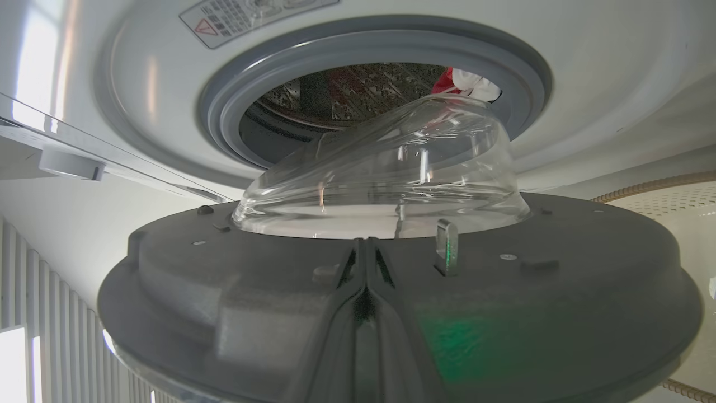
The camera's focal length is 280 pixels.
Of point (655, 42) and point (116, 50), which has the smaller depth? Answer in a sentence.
Between point (655, 42) and point (116, 50), the one that comes first in depth is point (116, 50).
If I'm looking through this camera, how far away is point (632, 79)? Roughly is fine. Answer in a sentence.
From the lens, point (632, 79) is about 20 cm away.
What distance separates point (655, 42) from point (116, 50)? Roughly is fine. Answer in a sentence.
The real-world distance between point (655, 42) and point (116, 50) is approximately 31 cm.
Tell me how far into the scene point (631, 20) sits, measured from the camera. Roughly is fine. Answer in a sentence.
The distance from the camera to point (631, 20) is 14 cm.
